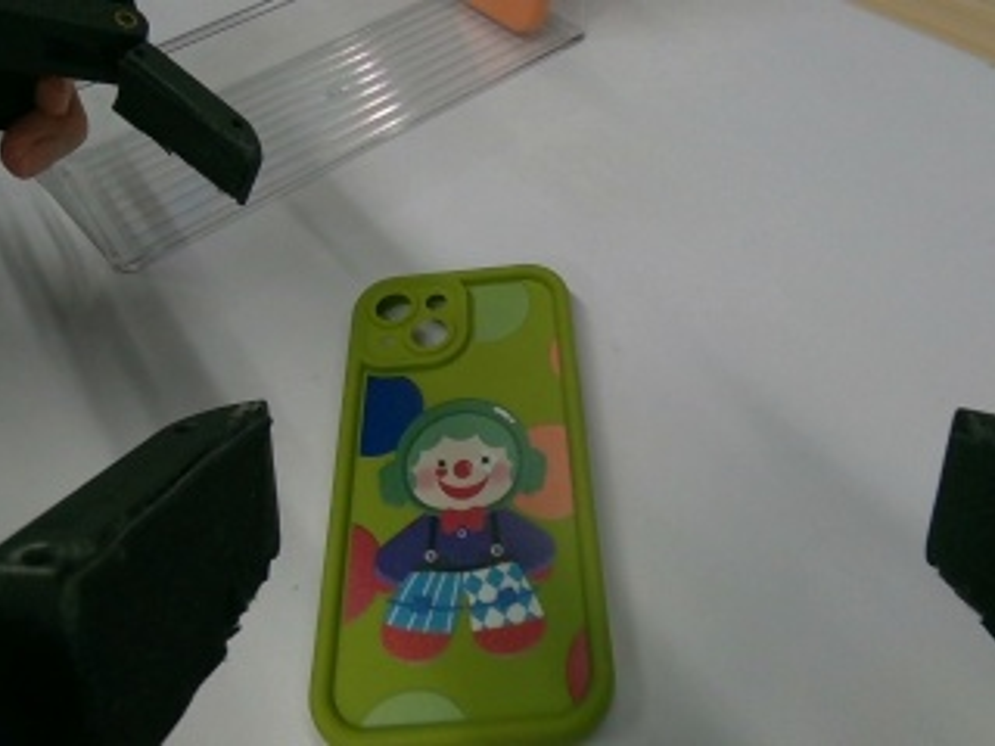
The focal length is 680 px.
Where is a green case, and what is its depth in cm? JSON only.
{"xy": [464, 644], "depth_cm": 16.9}
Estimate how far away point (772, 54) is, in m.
0.327
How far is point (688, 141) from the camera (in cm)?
29.4
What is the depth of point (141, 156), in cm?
31.4
